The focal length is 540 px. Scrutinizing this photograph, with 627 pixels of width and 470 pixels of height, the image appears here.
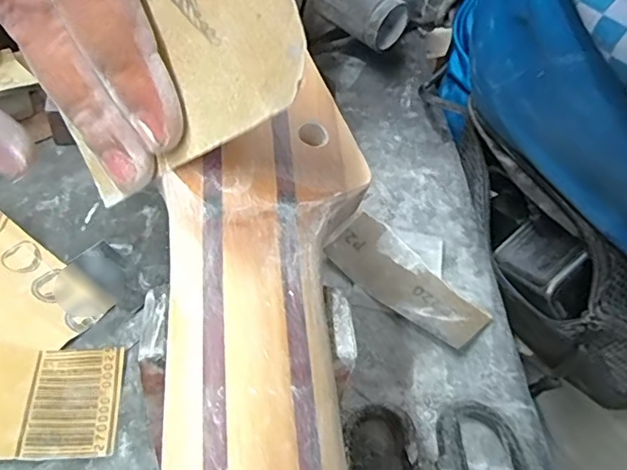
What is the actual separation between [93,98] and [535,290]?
0.805ft

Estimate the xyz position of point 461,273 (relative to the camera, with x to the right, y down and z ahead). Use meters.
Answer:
(0.082, 0.022, 0.305)

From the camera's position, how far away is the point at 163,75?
137 millimetres

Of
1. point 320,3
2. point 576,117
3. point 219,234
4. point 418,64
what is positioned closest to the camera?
point 219,234

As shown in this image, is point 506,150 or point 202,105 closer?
point 202,105

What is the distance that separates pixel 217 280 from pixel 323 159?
50 mm

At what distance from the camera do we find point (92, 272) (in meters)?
0.27

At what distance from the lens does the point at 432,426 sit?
0.24m

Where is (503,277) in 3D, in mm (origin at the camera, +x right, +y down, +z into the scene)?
(109, 25, 318)

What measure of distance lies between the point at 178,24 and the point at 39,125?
0.806 feet

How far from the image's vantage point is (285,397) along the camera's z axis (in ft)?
0.41

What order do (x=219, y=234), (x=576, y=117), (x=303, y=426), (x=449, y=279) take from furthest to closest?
(x=449, y=279) → (x=576, y=117) → (x=219, y=234) → (x=303, y=426)

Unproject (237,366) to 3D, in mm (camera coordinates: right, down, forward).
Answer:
(-18, 31, 128)

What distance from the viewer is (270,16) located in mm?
130

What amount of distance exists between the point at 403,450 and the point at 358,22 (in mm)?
279

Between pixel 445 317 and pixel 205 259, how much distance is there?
17.1cm

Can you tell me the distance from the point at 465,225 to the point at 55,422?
0.24m

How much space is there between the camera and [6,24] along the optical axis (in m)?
0.13

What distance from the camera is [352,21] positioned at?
0.38 m

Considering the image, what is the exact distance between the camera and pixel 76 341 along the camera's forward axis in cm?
24.2

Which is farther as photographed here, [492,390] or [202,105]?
[492,390]

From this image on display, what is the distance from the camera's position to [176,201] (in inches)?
5.81
